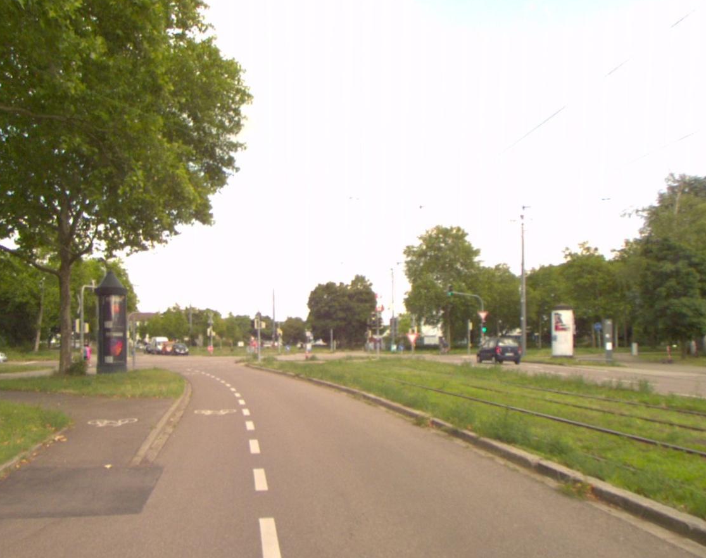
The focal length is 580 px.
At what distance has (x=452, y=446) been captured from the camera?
858 cm

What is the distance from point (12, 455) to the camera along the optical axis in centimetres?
692

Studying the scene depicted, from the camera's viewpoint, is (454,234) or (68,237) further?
(454,234)

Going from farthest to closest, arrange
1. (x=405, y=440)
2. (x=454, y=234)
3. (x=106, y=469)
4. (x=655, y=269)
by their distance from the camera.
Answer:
(x=454, y=234) → (x=655, y=269) → (x=405, y=440) → (x=106, y=469)

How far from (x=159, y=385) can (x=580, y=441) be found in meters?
13.1

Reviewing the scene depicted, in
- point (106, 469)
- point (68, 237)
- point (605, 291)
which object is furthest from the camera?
point (605, 291)

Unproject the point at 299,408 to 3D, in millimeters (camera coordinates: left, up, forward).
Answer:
(1328, -3029, 13120)

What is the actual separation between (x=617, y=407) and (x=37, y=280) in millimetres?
55822

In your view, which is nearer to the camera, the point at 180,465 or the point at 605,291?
the point at 180,465

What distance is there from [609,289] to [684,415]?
198 ft

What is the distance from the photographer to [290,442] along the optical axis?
8893mm

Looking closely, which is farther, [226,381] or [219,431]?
[226,381]

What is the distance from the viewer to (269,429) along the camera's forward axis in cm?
1018

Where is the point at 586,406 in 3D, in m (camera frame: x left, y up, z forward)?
(-5.35, -3.10, 14.56)

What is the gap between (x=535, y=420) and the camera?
11.6 meters

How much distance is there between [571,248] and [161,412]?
66.6 meters

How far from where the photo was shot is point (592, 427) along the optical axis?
11.2m

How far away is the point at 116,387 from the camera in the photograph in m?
16.9

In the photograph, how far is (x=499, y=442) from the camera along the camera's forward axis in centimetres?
776

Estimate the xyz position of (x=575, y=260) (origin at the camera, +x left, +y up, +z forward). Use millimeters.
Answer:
(-23884, 1592, 70359)

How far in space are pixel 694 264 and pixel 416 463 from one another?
3856 cm

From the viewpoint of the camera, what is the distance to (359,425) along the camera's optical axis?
1064cm

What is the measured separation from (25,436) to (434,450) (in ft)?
20.5
